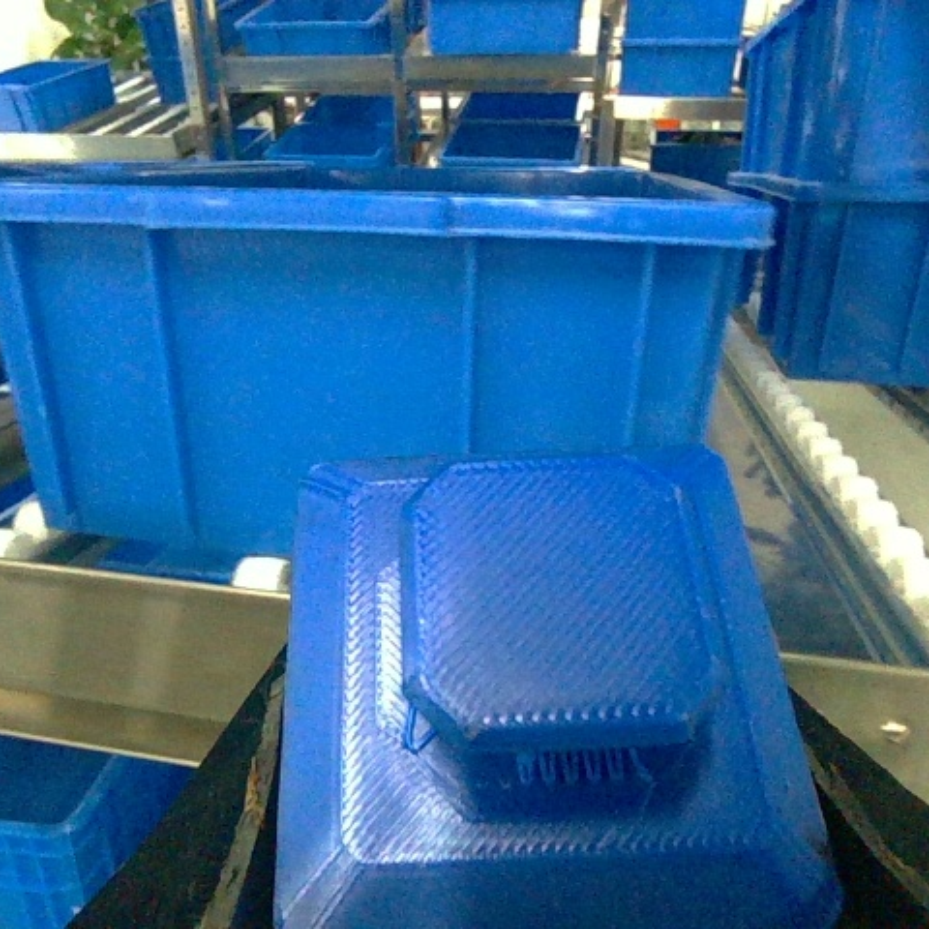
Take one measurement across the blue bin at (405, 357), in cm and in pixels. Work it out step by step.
Physical size ≈ 31.6 cm
Opposite edges: (12, 380), (721, 339)
Size in pixels = √((721 − 12)² + (380 − 339)²) = 710 px
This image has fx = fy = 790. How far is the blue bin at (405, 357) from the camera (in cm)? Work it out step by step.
Distance from the camera = focal length × physical size / size in pixels = 790 × 31.6 / 710 = 35.2 cm
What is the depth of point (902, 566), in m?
0.40
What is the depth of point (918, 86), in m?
0.61
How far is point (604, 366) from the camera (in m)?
0.31
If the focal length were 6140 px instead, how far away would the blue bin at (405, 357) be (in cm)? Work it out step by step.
Distance from the camera = focal length × physical size / size in pixels = 6140 × 31.6 / 710 = 273.3 cm
